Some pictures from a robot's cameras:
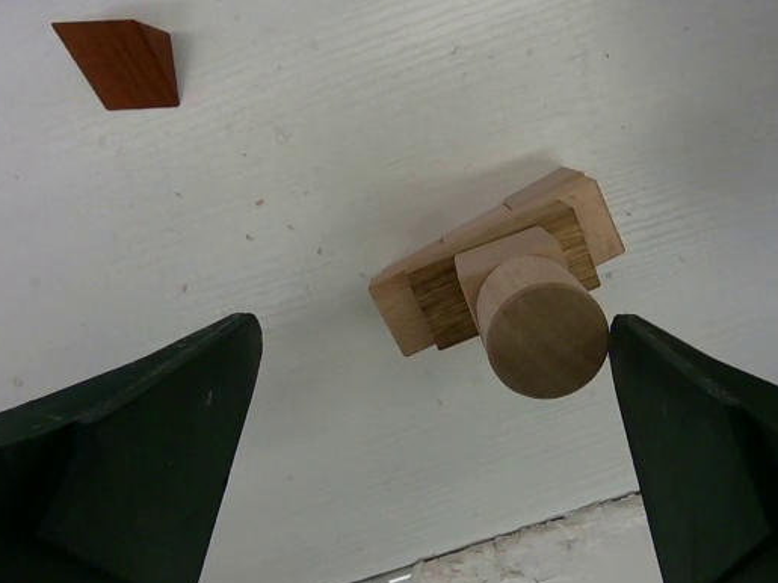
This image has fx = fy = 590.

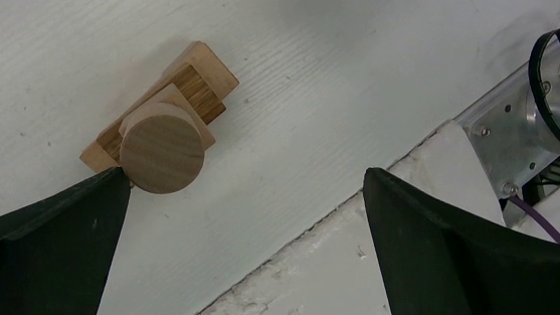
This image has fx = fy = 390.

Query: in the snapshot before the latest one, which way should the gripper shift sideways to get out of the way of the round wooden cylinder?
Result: left
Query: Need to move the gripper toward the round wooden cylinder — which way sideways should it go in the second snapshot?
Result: left
